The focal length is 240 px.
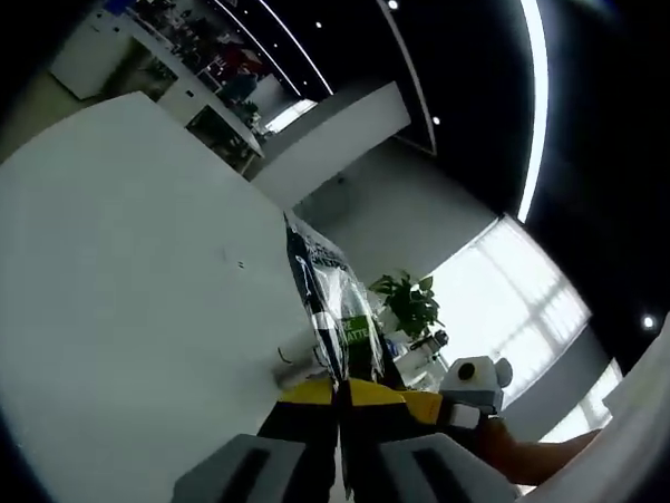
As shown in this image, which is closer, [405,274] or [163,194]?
[163,194]

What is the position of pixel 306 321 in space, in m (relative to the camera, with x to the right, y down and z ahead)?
(-0.067, 0.162, 0.526)

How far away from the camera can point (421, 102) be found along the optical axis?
2.29 metres

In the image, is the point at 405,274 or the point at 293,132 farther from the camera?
the point at 293,132

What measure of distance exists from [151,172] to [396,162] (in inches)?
142.70

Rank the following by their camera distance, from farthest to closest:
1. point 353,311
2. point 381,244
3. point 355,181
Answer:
1. point 355,181
2. point 381,244
3. point 353,311

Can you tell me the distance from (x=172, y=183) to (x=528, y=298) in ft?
9.62

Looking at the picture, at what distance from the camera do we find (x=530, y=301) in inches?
73.47

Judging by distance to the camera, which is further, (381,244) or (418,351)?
(381,244)

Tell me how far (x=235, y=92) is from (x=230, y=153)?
1.29m

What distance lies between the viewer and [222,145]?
277.2 centimetres

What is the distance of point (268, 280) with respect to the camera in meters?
0.50

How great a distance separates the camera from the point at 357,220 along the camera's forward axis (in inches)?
128.29

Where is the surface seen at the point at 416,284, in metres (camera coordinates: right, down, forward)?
(0.412, 0.165, 1.137)

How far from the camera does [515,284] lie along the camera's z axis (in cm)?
202.8

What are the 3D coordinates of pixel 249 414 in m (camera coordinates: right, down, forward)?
(-0.099, 0.182, 0.208)

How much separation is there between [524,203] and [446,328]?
156.2cm

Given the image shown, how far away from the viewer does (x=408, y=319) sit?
1.00m

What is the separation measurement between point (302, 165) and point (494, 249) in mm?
2462

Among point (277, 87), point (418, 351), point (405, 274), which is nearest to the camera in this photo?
point (418, 351)

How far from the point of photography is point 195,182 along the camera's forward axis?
19.03 inches

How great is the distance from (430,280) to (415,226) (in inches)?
74.07

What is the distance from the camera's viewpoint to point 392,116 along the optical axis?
260.3cm
